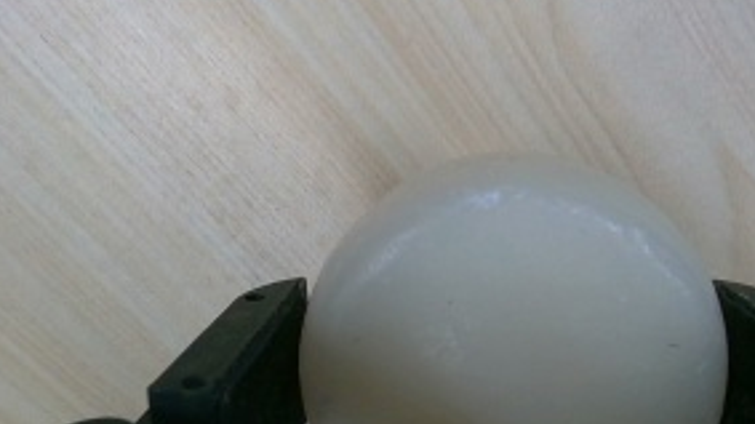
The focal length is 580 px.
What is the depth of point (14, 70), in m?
0.140
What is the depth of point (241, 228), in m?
0.153
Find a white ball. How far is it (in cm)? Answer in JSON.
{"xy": [513, 364], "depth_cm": 7.8}
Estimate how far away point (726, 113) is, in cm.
14.6
